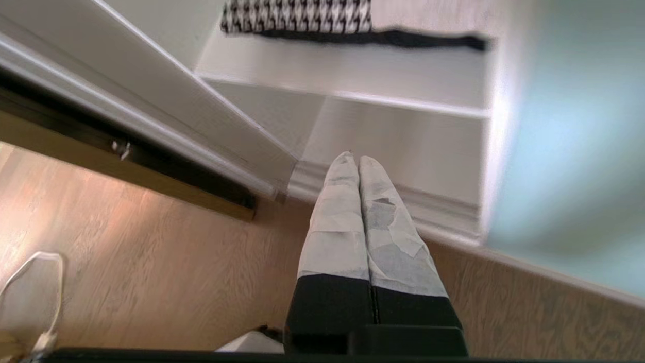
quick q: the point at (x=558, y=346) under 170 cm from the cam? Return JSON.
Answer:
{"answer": true}
